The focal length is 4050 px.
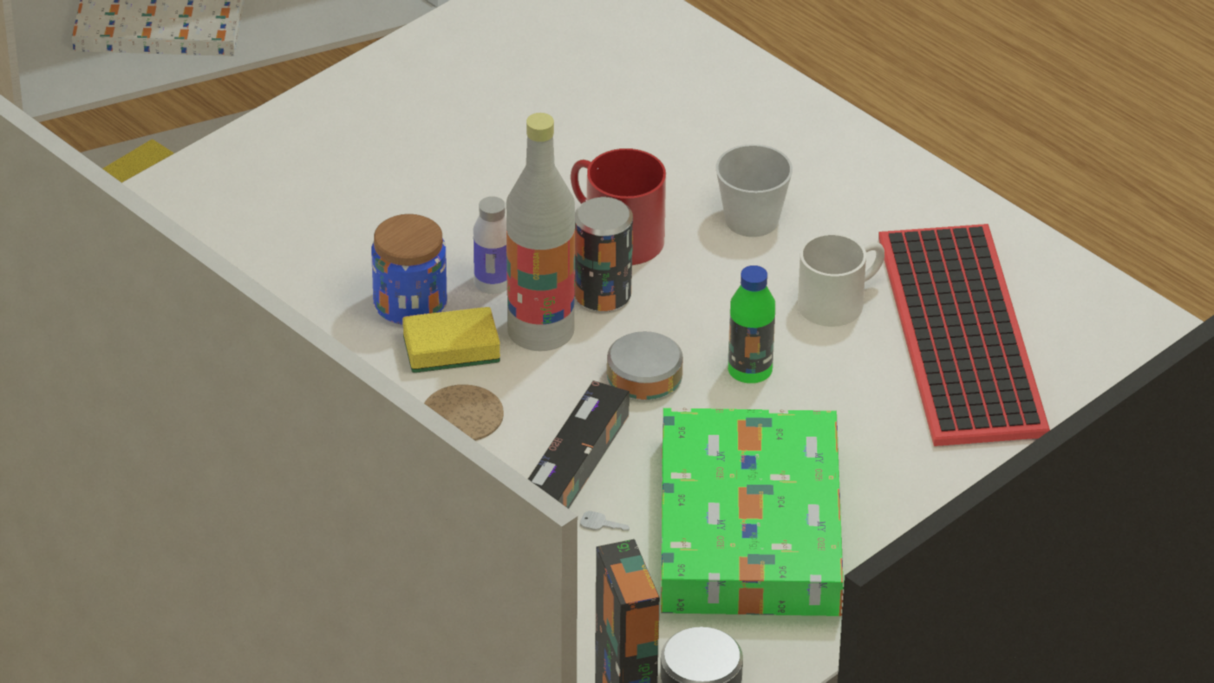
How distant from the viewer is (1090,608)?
3946 millimetres

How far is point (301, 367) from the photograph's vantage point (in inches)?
152.70

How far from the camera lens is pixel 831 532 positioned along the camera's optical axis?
4279 mm

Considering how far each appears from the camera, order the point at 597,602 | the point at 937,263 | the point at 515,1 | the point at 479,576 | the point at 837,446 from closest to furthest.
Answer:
the point at 479,576, the point at 597,602, the point at 837,446, the point at 937,263, the point at 515,1

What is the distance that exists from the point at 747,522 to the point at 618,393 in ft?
0.837

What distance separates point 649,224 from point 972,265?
375 mm

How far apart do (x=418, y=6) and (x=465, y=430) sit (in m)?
1.319

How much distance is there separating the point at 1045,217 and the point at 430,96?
49.07 inches

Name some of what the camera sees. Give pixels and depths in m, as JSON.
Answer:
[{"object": "bottle", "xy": [752, 328], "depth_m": 4.476}, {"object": "mug", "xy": [834, 278], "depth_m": 4.556}]

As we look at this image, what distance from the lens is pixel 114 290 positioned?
409.5cm

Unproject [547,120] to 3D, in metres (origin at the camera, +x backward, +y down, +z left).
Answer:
(-4.399, -0.241, 0.065)

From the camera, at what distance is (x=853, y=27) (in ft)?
20.208

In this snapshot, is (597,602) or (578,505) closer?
(597,602)

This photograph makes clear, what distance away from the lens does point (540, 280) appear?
4498mm

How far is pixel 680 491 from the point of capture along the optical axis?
14.188 feet

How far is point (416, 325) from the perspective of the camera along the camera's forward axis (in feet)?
14.940

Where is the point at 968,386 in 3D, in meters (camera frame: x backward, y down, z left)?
(-4.505, 0.050, -0.402)

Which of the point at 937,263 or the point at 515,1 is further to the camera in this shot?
the point at 515,1
